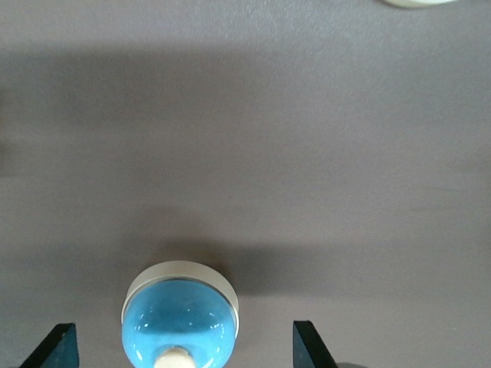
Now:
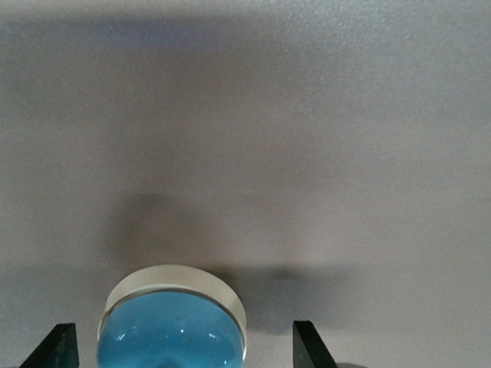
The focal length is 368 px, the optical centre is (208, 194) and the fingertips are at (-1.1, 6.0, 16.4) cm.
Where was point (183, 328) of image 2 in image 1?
[189, 307]
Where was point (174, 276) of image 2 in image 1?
[182, 268]
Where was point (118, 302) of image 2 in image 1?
[138, 288]
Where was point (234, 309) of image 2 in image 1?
[228, 293]
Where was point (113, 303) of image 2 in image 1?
[133, 291]
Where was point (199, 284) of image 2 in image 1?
[201, 274]
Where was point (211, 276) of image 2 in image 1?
[211, 269]
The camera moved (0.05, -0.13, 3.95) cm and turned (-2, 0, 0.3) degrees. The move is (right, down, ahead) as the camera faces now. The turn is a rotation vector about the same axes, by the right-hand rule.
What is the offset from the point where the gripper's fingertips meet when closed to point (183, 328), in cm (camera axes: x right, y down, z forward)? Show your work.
Same point in image 1: (189, 307)
Lens distortion: small
Without the rotation = (189, 307) rotated by (2, 0, -0.3) degrees = (190, 293)
Parallax in y = 293 - 328 = -35 px
Pixels from centre = 293 - 194 = 99 px
Depth = (focal length × move down - pixels from centre × move ahead) / parallax = (368 × (-0.13) - 99 × 3.95) / (-35) = (-47.84 - 391.05) / (-35) = -438.89 / (-35) = 12.5 cm
Right of the camera = (x - centre x) × depth / focal length = (183 - 208) × 12.5 / 368 = -0.8 cm
Down from the camera = (y - centre y) × depth / focal length = (328 - 194) × 12.5 / 368 = 4.6 cm
Offset = (right, down, depth) - fingertips = (-0.8, 4.6, 12.5) - (-1.1, 6.0, 16.4) = (0.3, -1.4, -3.9) cm
Between the fingers? no
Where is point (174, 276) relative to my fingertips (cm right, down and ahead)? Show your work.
Same point in image 1: (182, 268)
Lens distortion: small
Without the rotation = (182, 268) rotated by (2, 0, -0.3) degrees = (183, 255)
Parallax in y = 255 - 276 = -21 px
Pixels from centre = 255 - 194 = 61 px
Depth = (focal length × move down - pixels from centre × move ahead) / parallax = (368 × (-0.13) - 61 × 3.95) / (-21) = (-47.84 - 240.95) / (-21) = -288.79 / (-21) = 13.8 cm
Right of the camera = (x - centre x) × depth / focal length = (174 - 208) × 13.8 / 368 = -1.3 cm
Down from the camera = (y - centre y) × depth / focal length = (276 - 194) × 13.8 / 368 = 3.1 cm
Offset = (right, down, depth) - fingertips = (-1.3, 3.1, 13.8) - (-1.1, 6.0, 16.4) = (-0.2, -2.9, -2.6) cm
Between the fingers? no
